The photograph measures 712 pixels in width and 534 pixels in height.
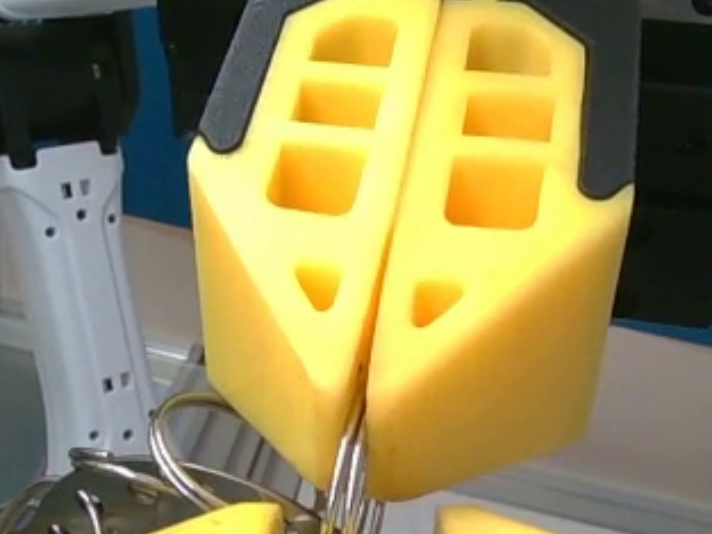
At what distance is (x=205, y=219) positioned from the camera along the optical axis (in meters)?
0.099

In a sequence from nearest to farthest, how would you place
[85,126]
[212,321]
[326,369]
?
[326,369]
[212,321]
[85,126]

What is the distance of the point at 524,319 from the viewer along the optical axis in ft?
0.289

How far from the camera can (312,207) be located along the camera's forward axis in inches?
4.06

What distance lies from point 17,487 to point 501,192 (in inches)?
25.64

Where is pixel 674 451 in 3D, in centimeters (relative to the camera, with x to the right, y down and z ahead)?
(29.2, 16.8, 82.7)

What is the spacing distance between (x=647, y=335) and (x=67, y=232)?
0.511 m

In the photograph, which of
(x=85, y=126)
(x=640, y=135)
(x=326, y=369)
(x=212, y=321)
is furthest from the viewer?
(x=85, y=126)

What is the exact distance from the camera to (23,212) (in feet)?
1.456

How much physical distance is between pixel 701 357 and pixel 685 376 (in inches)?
0.89

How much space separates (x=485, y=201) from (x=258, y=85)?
3.1cm

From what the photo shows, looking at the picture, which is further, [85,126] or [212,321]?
[85,126]

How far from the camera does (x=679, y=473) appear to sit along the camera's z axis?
83.9 centimetres

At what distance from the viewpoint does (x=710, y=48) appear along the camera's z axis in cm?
14.2

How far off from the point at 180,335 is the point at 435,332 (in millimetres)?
774

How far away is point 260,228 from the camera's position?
0.094 metres

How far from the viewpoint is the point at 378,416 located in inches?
3.24

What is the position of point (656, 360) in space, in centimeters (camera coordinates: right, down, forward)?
(26.0, 8.0, 78.0)

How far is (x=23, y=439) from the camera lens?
709 mm

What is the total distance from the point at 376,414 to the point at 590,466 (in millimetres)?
817

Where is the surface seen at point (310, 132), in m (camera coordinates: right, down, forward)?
(-0.005, -0.015, 0.101)

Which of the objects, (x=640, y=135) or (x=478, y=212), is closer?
(x=478, y=212)
